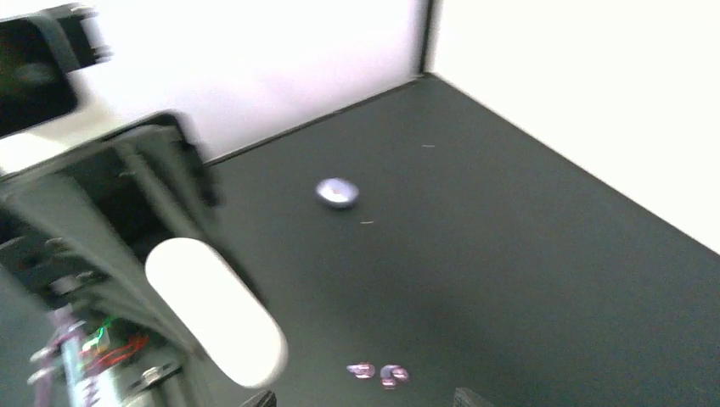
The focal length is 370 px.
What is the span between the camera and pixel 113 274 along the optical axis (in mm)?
137

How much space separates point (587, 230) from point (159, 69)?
747 mm

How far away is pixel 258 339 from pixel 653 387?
0.520 m

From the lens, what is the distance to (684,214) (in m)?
0.592

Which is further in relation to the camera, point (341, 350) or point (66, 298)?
point (341, 350)

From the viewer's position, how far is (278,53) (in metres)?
0.711

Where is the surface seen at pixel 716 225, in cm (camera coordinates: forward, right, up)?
(56.2, 55.6, -3.1)

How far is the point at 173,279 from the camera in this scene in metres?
0.139

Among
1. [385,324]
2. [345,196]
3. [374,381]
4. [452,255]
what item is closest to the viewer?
[374,381]

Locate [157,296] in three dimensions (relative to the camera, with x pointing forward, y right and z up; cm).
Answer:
(14.0, -7.6, -3.5)

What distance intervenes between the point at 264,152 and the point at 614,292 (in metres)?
0.624

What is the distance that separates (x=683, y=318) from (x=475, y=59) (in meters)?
0.598

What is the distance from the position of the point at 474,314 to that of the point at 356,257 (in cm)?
18.4

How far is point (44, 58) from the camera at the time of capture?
135 millimetres

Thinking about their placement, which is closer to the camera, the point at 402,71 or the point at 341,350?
the point at 341,350

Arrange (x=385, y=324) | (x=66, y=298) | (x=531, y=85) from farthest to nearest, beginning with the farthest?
(x=531, y=85), (x=385, y=324), (x=66, y=298)

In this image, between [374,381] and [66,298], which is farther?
[374,381]

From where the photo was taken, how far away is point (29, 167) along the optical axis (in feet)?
0.509

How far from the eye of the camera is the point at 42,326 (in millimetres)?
487

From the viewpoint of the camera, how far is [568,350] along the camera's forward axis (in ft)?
1.518

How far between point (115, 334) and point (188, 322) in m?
0.426

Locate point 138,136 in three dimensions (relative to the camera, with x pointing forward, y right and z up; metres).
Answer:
(0.170, -0.101, 0.032)

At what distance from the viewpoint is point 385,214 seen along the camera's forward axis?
24.09 inches
